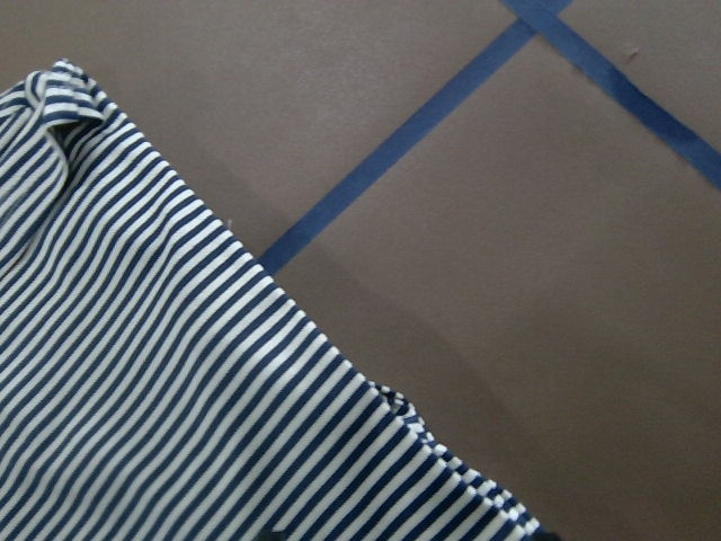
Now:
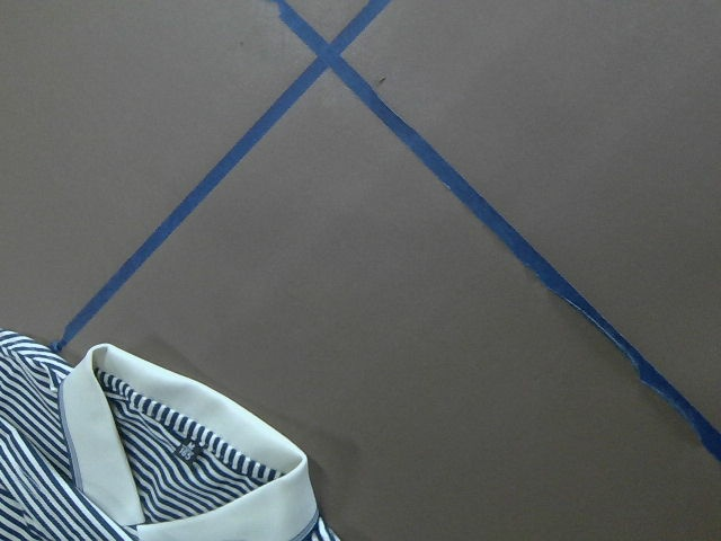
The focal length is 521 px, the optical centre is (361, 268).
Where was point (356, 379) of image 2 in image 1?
out of view
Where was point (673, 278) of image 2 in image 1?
out of view
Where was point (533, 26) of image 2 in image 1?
out of view
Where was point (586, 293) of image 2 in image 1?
out of view
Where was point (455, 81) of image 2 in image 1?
out of view
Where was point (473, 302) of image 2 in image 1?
out of view
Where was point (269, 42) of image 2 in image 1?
out of view
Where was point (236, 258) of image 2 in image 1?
[375, 332]
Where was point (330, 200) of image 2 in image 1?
[544, 241]
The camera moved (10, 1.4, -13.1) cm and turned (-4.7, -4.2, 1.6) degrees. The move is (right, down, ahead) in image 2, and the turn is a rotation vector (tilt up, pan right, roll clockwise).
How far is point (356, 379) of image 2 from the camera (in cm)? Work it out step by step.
Match in image 1: out of view, so can't triangulate
Depth by eye ≈ 30.6 cm
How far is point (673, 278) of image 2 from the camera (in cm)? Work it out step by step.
Match in image 1: out of view, so can't triangulate
Depth by eye ≈ 26.7 cm
